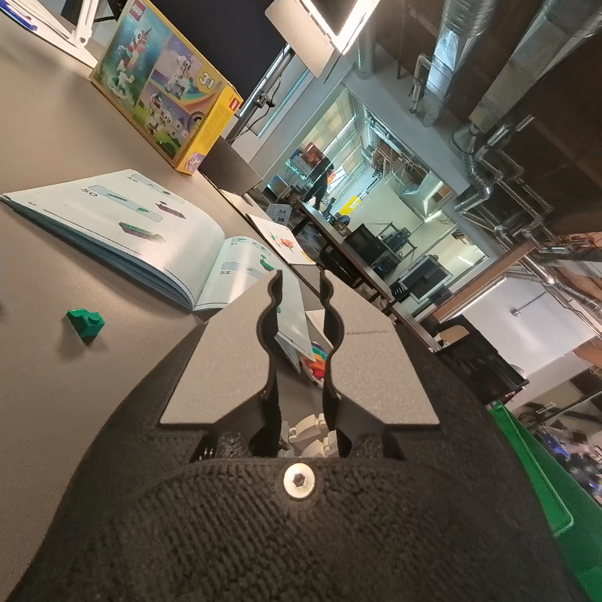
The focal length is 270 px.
### For the log: distance between the spot at [247, 136] and the spot at [245, 445] (inches)? Leave out the unit.
216.5

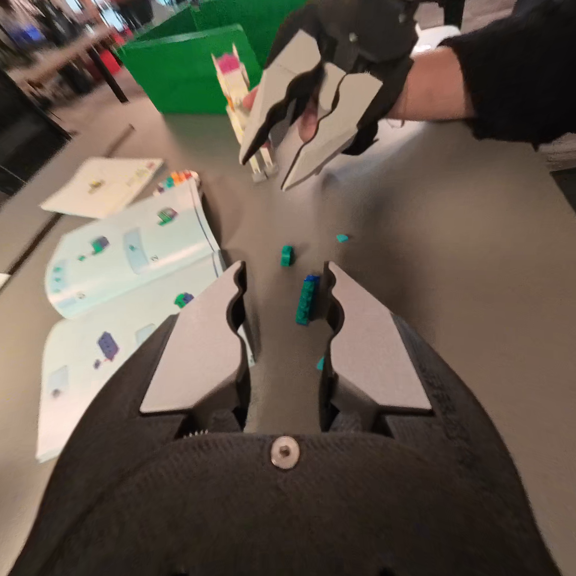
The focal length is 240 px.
### For the log: distance between the spot at [315, 473] and the spot at [455, 106] (inches)? Leave out the unit.
13.3

